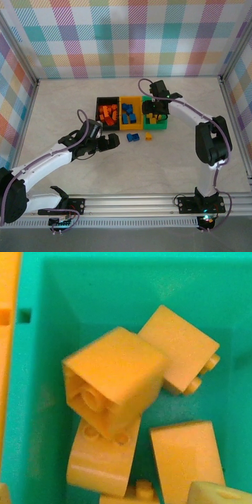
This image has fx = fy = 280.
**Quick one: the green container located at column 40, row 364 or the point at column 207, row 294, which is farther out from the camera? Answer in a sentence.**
Looking at the point at column 207, row 294 and the green container located at column 40, row 364, the one further back is the point at column 207, row 294.

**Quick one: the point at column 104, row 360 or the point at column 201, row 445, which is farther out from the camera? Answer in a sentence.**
Looking at the point at column 201, row 445 and the point at column 104, row 360, the one further back is the point at column 201, row 445.

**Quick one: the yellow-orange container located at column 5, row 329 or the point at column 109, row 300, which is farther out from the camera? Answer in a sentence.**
Looking at the point at column 109, row 300 and the yellow-orange container located at column 5, row 329, the one further back is the point at column 109, row 300.

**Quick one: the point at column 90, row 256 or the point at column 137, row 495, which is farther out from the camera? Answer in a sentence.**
Looking at the point at column 137, row 495 and the point at column 90, row 256, the one further back is the point at column 137, row 495.

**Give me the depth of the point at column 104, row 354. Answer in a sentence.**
By my estimate, the point at column 104, row 354 is 4.7 inches from the camera.

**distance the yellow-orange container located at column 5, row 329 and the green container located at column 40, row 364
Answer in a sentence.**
From the yellow-orange container located at column 5, row 329 to the green container located at column 40, row 364 it is 0.8 inches.

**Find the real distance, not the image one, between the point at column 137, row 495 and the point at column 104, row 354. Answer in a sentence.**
Between the point at column 137, row 495 and the point at column 104, row 354, the distance is 3.1 inches.

